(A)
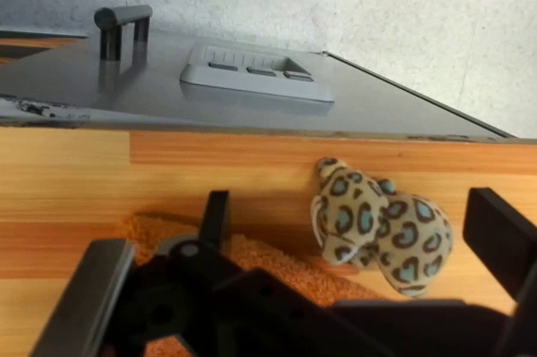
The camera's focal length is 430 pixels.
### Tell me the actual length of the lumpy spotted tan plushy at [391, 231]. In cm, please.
6.3

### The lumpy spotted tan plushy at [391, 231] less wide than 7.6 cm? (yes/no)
yes

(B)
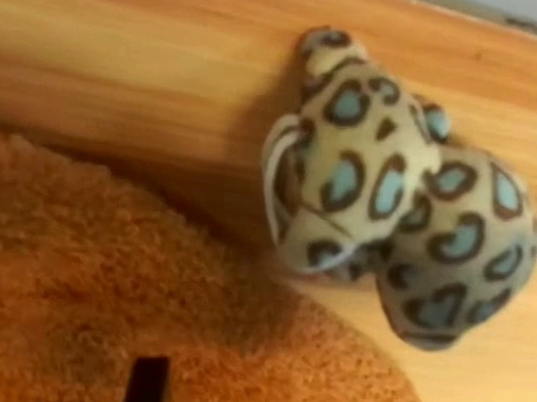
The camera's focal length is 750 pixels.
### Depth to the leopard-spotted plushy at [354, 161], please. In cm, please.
14.1

